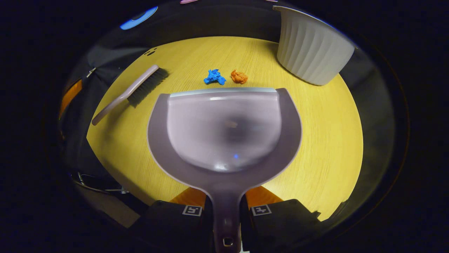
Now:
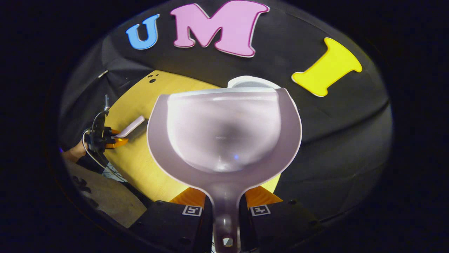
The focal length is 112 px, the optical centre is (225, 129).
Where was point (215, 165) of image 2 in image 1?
moved
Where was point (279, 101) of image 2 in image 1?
moved
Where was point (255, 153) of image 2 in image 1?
moved
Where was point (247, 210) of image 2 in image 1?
on the gripper
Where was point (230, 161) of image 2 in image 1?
moved
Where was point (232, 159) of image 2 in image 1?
moved
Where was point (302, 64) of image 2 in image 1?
out of view
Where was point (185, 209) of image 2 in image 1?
on the gripper
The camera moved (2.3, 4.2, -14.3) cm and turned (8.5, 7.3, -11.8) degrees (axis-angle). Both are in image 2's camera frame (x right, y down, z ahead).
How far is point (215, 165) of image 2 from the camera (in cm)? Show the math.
Match in image 1: it moved, so can't triangulate
Estimated depth ~ 14.7 cm
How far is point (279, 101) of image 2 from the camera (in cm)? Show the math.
Match in image 1: it moved, so can't triangulate
Estimated depth ~ 15.8 cm
